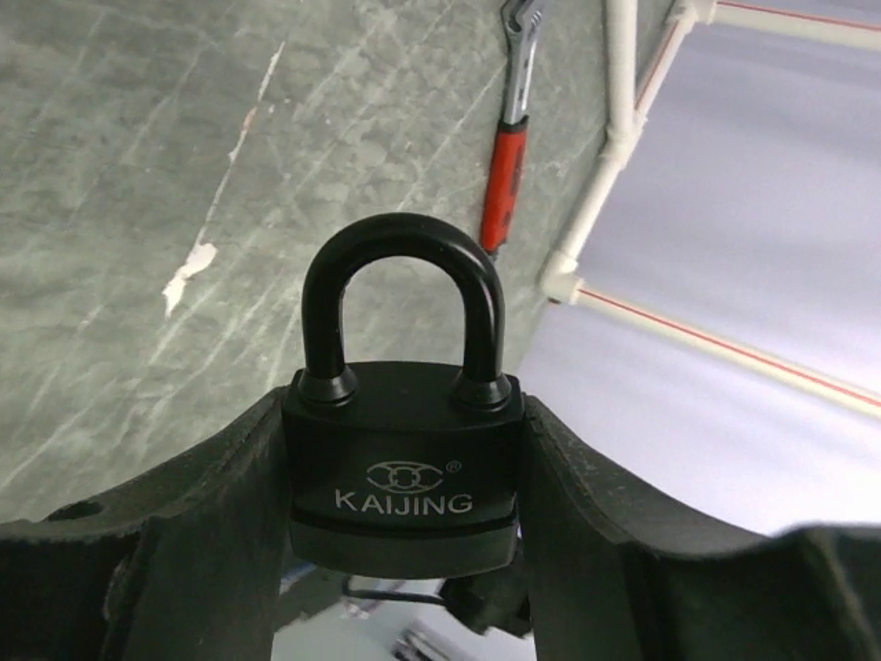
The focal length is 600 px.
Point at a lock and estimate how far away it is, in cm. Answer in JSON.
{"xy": [402, 430], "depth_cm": 12.3}
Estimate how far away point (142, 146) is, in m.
0.194
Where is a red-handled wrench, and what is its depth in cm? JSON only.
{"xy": [504, 186], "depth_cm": 44.4}
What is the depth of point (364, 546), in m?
0.138
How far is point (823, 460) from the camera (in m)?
0.697
